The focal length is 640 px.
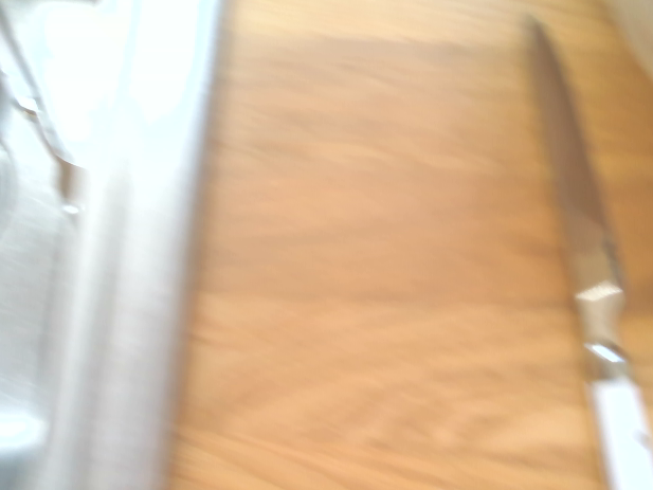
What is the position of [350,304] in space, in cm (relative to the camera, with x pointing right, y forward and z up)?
(0.9, 23.4, -2.2)

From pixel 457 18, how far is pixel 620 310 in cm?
12.7

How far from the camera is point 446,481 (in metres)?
0.22

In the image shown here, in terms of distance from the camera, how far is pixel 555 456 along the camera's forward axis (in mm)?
226

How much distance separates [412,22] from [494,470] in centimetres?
16.9

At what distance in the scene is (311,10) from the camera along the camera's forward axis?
0.25 metres

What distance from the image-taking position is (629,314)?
23.5cm

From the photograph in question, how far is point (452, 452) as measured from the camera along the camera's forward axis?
0.23 meters

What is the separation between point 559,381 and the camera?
0.23 m

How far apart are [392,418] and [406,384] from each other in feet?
0.04

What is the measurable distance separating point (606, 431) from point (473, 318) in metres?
0.06

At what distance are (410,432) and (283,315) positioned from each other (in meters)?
0.06

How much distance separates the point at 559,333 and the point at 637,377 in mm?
31

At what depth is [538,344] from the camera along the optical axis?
9.16 inches

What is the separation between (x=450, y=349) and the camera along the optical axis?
232 millimetres

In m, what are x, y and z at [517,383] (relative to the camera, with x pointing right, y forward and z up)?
(0.068, 0.230, -0.049)

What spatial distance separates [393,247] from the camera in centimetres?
23.7

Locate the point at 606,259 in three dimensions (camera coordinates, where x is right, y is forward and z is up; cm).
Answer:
(10.2, 23.5, -0.5)
